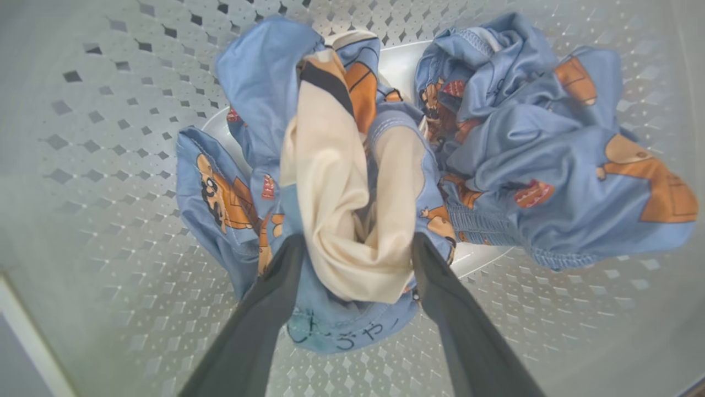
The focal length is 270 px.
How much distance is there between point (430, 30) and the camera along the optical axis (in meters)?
0.197

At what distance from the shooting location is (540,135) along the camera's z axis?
0.121 m

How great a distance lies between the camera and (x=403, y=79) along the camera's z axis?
0.201 m

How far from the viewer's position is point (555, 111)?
4.97 inches

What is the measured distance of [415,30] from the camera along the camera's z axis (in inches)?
7.63

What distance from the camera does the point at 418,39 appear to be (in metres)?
0.198

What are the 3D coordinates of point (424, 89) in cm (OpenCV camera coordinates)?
(5.2, -7.2, 19.6)

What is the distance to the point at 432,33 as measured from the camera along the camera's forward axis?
0.651 ft

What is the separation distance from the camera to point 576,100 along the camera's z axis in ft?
0.399
